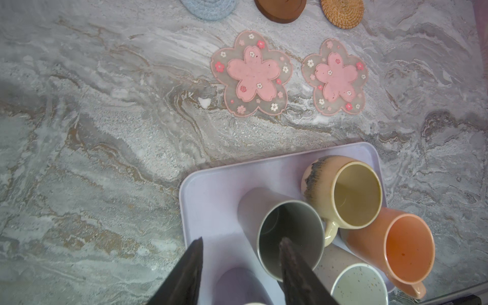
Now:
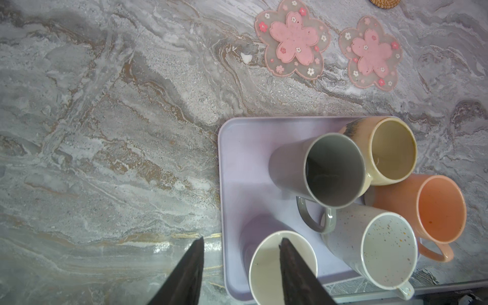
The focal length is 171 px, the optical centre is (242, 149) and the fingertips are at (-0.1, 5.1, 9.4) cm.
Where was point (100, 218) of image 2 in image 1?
[57, 302]
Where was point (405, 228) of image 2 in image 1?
[375, 274]
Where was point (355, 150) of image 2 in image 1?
[313, 214]
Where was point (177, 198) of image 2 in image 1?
[142, 265]
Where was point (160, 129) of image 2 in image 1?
[116, 194]
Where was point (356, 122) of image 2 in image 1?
[320, 165]
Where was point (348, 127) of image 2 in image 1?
[313, 170]
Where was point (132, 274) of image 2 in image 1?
out of view
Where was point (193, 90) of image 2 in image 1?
[149, 146]
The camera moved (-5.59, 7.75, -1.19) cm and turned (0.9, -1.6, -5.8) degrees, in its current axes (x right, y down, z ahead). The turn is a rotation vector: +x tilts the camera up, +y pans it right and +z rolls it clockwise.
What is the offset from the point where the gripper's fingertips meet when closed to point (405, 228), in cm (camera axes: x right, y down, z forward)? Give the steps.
Match in image 1: (375, 274)
Lens distortion: small
Corrected for the turn = (375, 274) rotated by (-0.9, 1.6, 5.8) degrees = (371, 295)
Shift in y = 295 - 228 = 67 px
Pixels from centre = 295 - 149 = 146 px
Depth = (focal length * move down - pixels from centre * move ahead) / shift = (171 * 7.75 - 146 * (-1.19)) / 67 = (1325.25 - (-173.74)) / 67 = 1498.99 / 67 = 22.4 cm
Right of the camera ≈ 21.5 cm
Down from the camera ≈ 9.7 cm
Offset = (right, down, depth) - fingertips = (21.5, 9.7, 22.4) - (-0.1, 5.1, 9.4) = (21.6, 4.6, 13.0) cm
Between the fingers? no
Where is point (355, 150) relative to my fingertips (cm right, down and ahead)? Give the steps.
Match in image 1: (313, 214)
Lens distortion: small
Corrected for the turn = (313, 214) rotated by (-0.9, 1.6, 5.8) degrees = (312, 225)
Shift in y = 225 - 150 = 75 px
Pixels from centre = 225 - 149 = 76 px
Depth = (focal length * move down - pixels from centre * move ahead) / shift = (171 * 7.75 - 76 * (-1.19)) / 75 = (1325.25 - (-90.44)) / 75 = 1415.69 / 75 = 18.9 cm
Right of the camera = (x - centre x) * depth / focal length = (355 - 242) * 18.9 / 171 = 12.5 cm
Down from the camera = (y - centre y) * depth / focal length = (150 - 149) * 18.9 / 171 = 0.1 cm
Offset = (right, down, depth) - fingertips = (12.5, 0.1, 18.9) - (-0.1, 5.1, 9.4) = (12.6, -5.0, 9.5) cm
Between the fingers? no
